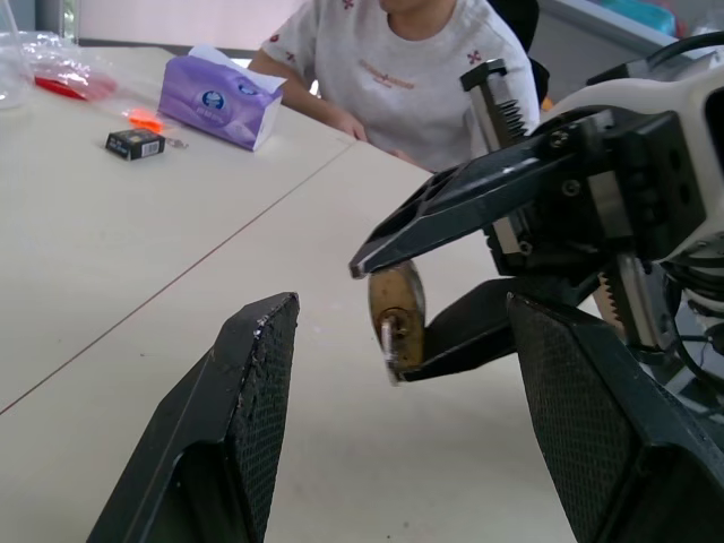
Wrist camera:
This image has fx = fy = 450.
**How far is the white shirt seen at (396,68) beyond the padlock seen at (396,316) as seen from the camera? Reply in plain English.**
Estimated 0.715 meters.

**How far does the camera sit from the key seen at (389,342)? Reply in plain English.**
The depth is 0.130 meters.

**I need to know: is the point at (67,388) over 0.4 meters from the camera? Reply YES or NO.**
NO

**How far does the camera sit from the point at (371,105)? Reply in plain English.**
Somewhere near 0.872 meters.

